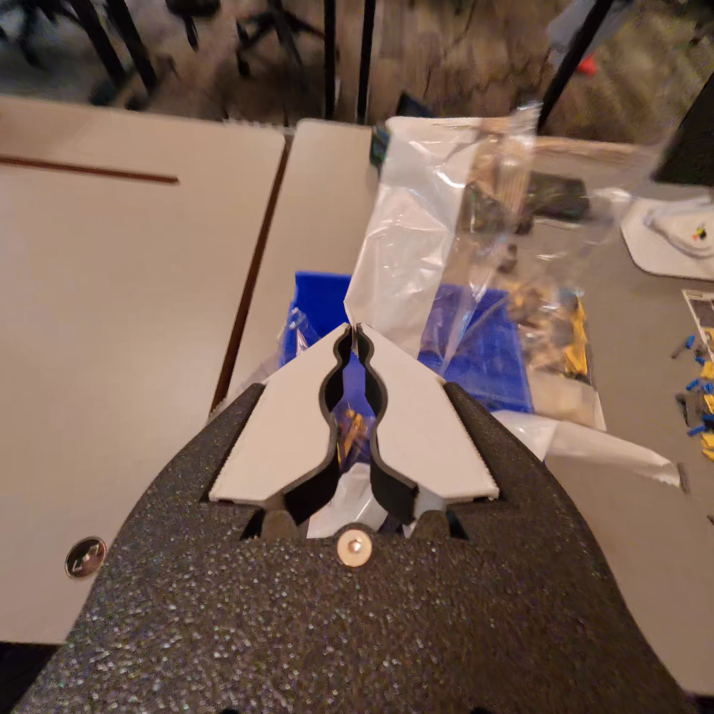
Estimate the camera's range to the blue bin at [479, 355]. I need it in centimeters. 28.5 cm
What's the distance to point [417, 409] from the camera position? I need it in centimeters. 8.6 cm
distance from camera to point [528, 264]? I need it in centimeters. 45.1 cm
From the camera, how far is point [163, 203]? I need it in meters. 0.472 m
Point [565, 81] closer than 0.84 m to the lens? Nope
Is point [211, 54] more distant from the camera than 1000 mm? Yep
